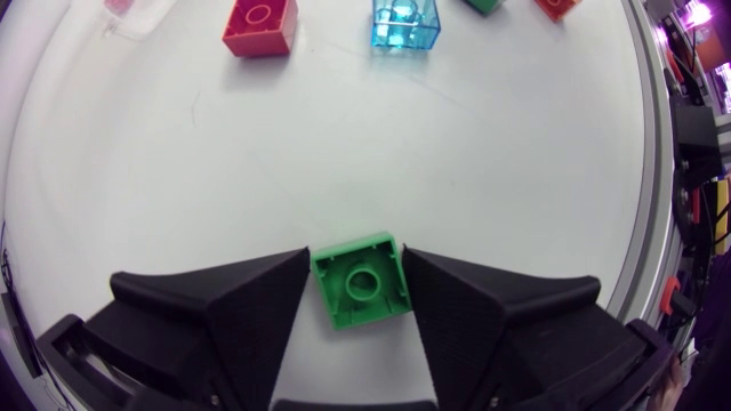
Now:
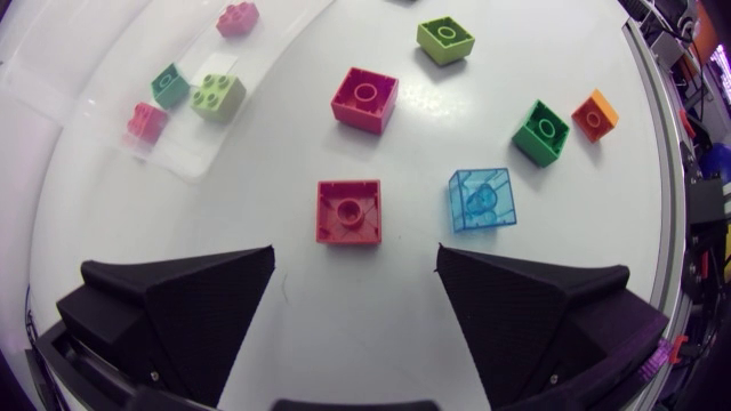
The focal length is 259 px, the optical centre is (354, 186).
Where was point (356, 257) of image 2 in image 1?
[264, 67]
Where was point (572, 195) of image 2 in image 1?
[527, 51]
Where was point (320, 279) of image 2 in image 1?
[226, 91]
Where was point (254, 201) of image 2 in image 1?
[186, 36]
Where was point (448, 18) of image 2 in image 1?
out of view
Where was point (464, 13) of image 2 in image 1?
out of view
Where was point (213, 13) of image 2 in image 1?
out of view
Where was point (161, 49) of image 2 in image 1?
out of view
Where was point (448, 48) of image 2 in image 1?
out of view
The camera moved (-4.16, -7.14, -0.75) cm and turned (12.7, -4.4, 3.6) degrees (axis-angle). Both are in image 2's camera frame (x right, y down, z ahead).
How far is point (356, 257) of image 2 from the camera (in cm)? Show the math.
Match in image 1: (264, 67)
Lens distortion: too large to triangulate
Estimated depth: about 14.1 cm
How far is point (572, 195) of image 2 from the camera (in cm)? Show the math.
Match in image 1: (527, 51)
Lens distortion: too large to triangulate
Estimated depth: about 13.7 cm
